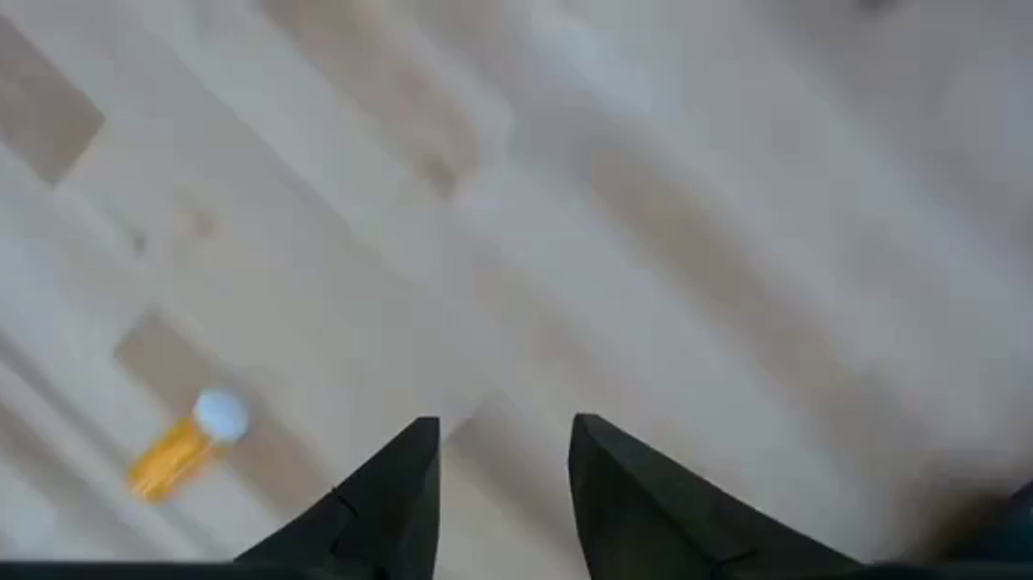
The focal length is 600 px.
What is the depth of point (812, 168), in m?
0.27
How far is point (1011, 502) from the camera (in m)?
0.28
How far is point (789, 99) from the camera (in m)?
0.26
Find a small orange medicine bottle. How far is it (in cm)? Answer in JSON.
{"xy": [211, 428], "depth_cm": 28.9}
